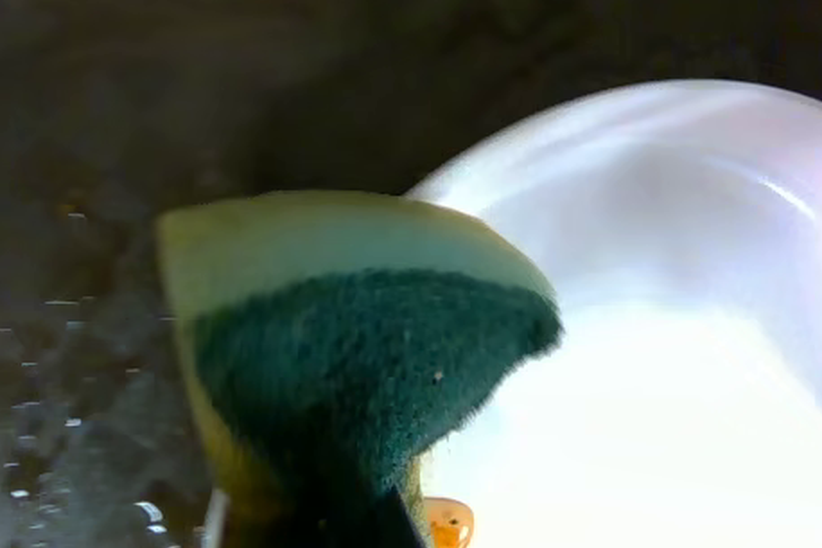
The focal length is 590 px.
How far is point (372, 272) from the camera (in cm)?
9.2
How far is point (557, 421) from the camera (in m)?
0.130
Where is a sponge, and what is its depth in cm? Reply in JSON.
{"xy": [361, 308], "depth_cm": 9.0}
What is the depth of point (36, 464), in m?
0.110
